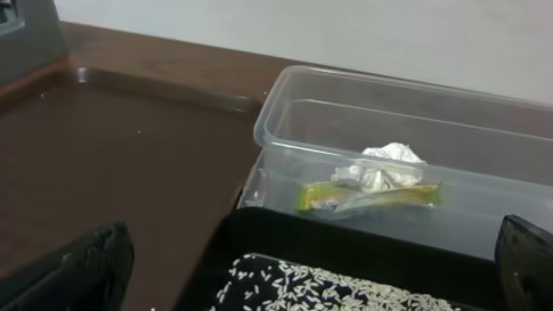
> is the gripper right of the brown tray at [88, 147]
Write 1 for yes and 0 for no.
1
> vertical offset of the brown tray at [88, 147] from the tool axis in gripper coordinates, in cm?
down: 11.1
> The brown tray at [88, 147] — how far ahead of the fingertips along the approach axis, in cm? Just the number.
24.9
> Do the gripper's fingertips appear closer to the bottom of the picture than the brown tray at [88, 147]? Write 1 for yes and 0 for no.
1
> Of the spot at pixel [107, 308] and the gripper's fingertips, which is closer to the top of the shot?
the gripper's fingertips
